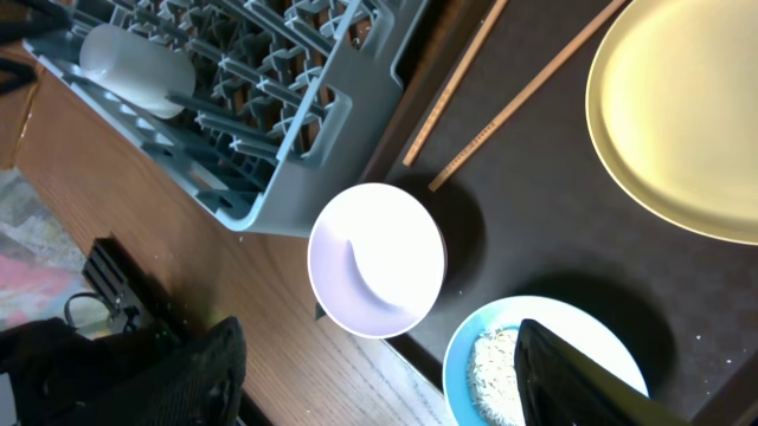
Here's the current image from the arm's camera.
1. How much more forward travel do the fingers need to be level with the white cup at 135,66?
Around 31.8 centimeters to go.
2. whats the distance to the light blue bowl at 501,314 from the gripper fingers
The light blue bowl is 20.8 centimeters away.
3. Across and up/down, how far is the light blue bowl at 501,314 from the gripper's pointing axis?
You'd move 9.0 centimeters to the right and 11.2 centimeters down.
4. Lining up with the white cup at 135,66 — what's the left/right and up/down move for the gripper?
23.3 centimeters to the left and 4.6 centimeters up.
